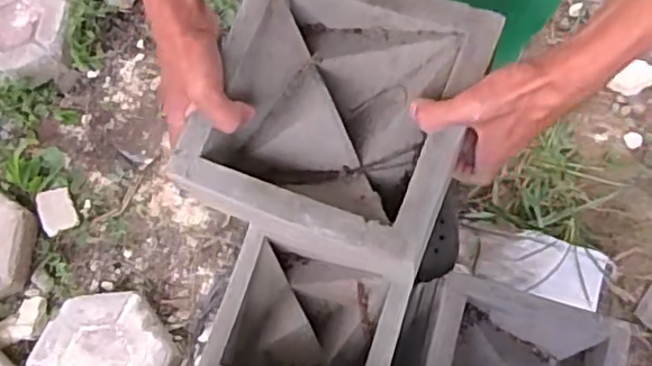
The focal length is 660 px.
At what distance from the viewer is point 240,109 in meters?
0.50

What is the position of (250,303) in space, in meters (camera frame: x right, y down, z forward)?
(-0.092, 0.143, 0.780)

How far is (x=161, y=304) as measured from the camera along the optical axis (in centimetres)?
102.2

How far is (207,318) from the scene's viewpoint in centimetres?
101.7

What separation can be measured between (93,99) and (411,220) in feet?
2.65

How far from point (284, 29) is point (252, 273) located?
12.85 inches

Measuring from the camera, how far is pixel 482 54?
487 mm

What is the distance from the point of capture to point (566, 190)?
107.8cm

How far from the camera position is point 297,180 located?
519mm

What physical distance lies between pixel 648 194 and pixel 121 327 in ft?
2.77

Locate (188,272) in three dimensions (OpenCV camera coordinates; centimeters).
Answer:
(-22.3, 14.3, 104.5)

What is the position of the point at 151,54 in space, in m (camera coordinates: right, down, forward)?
(-0.307, -0.224, 1.132)

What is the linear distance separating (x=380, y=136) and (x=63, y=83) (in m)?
0.78

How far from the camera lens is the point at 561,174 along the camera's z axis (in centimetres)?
108.8

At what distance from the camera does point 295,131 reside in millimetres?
520

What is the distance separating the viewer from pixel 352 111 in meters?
0.55

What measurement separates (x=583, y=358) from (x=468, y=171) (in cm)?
34.5

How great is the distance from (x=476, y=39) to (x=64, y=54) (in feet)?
2.72
